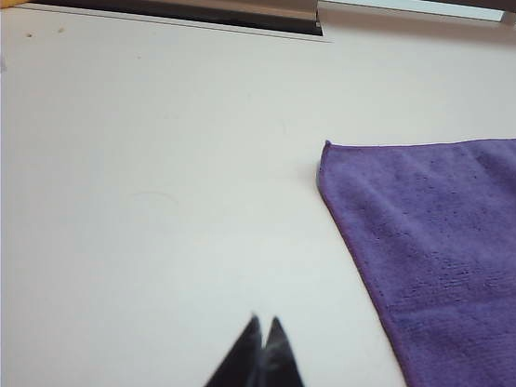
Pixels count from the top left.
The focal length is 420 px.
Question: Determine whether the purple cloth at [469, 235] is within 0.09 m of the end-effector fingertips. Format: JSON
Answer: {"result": false}

